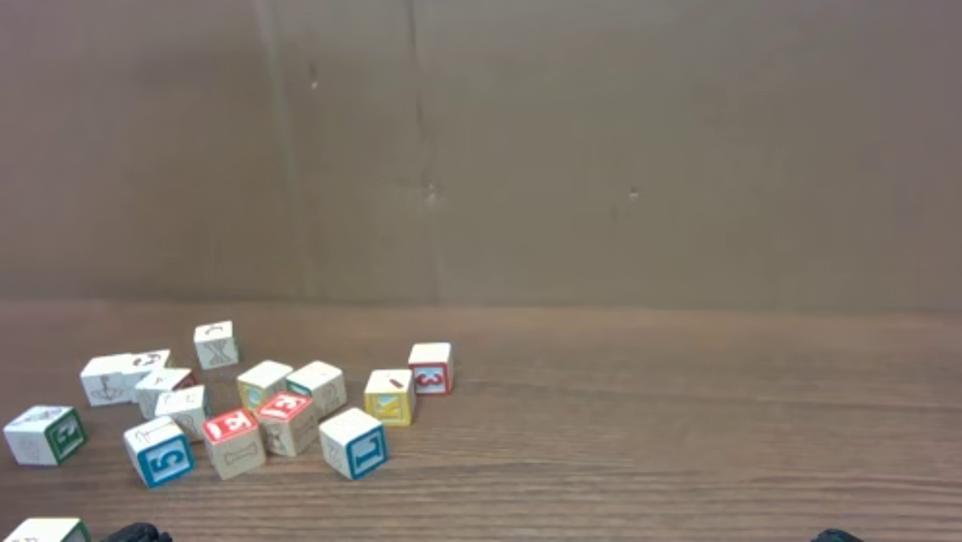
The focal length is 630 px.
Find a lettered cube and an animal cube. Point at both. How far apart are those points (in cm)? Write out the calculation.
Lettered cube: pixel (157, 448), depth ≈ 40.2 cm
Animal cube: pixel (47, 436), depth ≈ 42.2 cm
Difference in the image plane ≈ 8.7 cm
Depth difference = 42.2 - 40.2 = 2.0 cm
Total distance = sqrt(difference in the image plane^2 + depth difference^2) = sqrt(8.7^2 + 2.0^2) = 8.9 cm
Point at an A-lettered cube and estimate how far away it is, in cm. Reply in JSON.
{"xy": [47, 537], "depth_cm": 32.5}
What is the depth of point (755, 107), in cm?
52.5
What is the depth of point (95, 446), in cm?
45.1
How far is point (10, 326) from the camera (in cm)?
65.7
